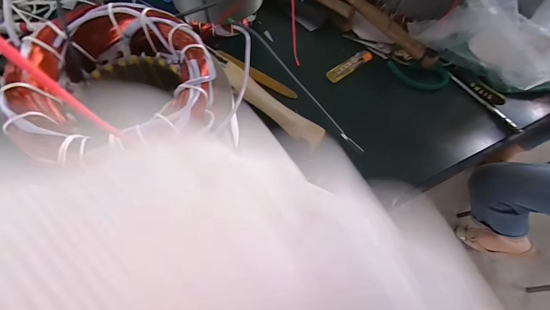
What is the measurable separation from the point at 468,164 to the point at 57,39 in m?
0.475

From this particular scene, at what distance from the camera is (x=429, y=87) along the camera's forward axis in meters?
0.421

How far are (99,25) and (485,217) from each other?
1.183 m

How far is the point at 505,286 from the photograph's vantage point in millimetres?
1133

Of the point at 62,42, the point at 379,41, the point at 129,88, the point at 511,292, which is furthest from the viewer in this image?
the point at 511,292

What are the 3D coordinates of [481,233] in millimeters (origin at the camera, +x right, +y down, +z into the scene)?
(920, 350, 1119)

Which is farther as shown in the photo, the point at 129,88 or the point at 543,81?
the point at 543,81

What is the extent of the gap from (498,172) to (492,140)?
1.612ft

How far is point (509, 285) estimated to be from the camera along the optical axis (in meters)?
1.120

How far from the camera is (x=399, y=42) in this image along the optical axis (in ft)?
1.391

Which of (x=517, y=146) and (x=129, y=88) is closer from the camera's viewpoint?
(x=129, y=88)

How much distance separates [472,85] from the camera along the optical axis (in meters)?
0.414

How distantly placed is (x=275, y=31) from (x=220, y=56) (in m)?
0.142

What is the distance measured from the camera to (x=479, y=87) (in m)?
0.408

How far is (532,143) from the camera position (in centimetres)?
128.0

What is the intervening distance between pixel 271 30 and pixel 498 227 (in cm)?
102.7

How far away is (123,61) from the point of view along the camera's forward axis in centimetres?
22.2

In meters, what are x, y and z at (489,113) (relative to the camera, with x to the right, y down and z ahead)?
(0.345, -0.066, 0.404)

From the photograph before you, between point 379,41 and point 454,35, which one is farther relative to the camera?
point 379,41

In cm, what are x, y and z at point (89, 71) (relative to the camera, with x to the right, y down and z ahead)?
(-15.7, -7.0, 21.2)

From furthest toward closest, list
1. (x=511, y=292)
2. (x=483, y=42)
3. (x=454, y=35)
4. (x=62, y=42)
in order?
(x=511, y=292), (x=454, y=35), (x=483, y=42), (x=62, y=42)

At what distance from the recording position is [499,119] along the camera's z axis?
1.314 ft
